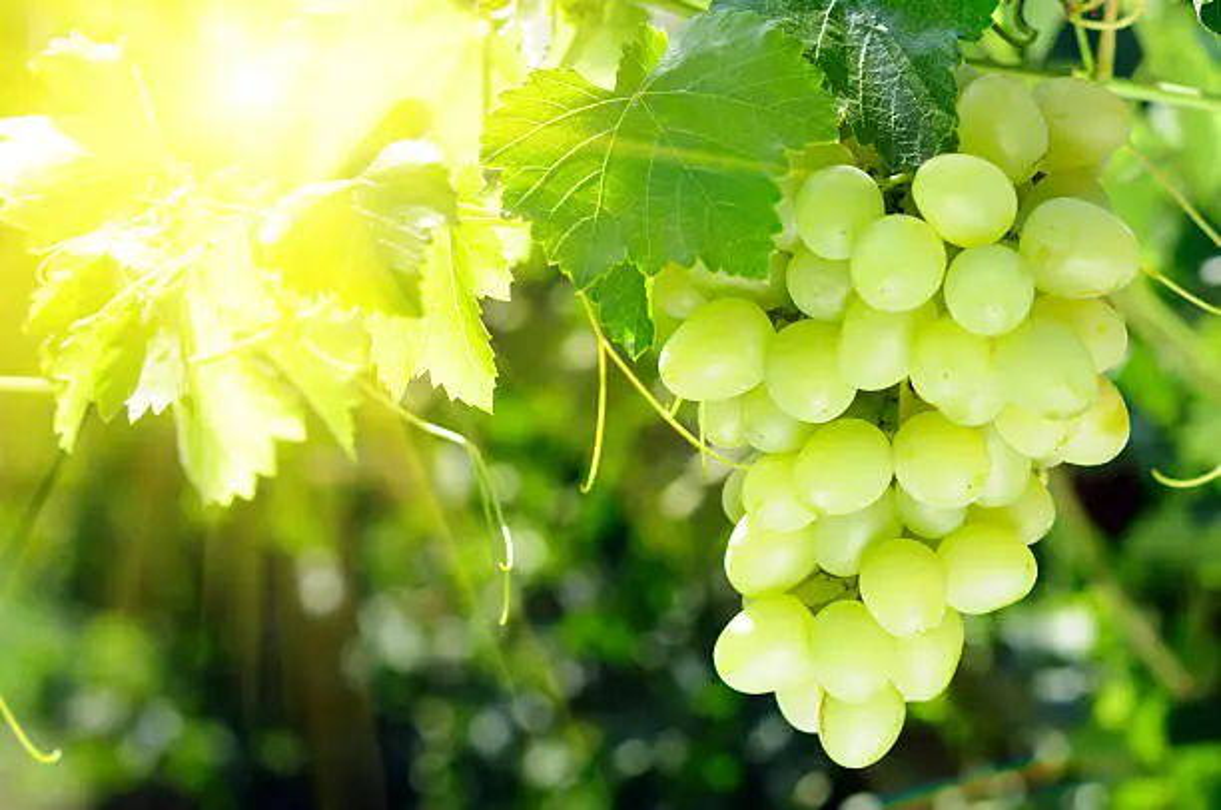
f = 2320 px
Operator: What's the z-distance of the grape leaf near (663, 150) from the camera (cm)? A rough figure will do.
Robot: 52
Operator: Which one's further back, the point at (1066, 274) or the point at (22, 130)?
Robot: point at (22, 130)
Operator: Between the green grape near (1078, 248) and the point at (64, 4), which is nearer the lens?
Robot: green grape near (1078, 248)
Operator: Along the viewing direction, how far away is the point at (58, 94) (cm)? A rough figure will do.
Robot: 62
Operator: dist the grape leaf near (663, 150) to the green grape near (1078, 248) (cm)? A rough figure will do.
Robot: 9
